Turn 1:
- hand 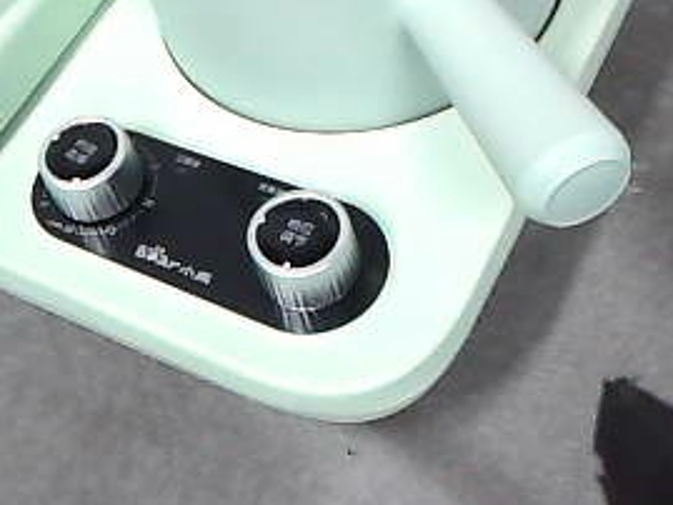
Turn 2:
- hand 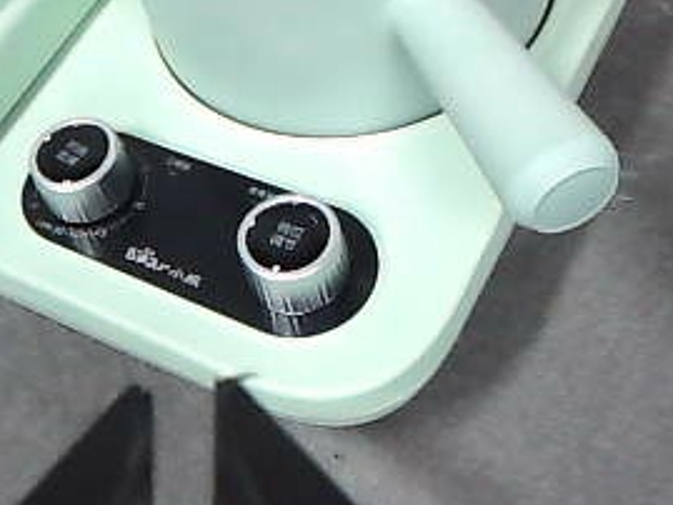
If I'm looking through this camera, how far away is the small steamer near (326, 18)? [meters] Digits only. 0.338
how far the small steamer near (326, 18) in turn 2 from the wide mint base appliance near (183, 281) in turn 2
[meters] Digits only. 0.097
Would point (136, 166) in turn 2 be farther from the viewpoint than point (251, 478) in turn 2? Yes
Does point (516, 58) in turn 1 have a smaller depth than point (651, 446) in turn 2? Yes
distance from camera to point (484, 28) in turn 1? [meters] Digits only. 0.321
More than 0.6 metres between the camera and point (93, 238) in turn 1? No
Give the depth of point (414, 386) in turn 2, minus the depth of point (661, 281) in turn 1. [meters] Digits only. -0.055
